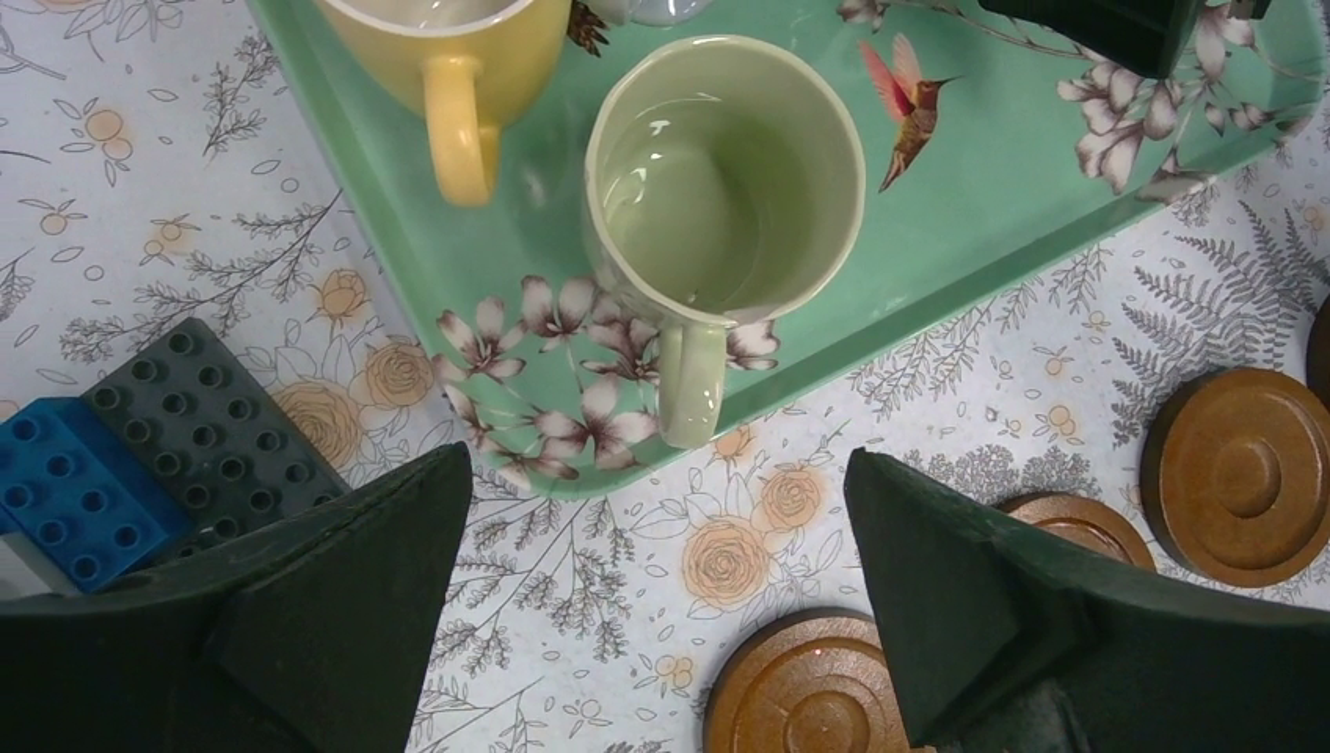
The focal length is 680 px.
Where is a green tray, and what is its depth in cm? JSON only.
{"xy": [1068, 145], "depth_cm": 32.2}
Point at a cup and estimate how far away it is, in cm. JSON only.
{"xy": [726, 184], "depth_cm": 28.8}
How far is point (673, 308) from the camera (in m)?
0.201
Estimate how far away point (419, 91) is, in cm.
20.6
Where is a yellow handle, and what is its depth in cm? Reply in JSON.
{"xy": [463, 141], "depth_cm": 18.7}
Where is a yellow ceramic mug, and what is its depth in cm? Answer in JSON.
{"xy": [458, 55], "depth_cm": 18.5}
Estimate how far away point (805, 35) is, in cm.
30.0
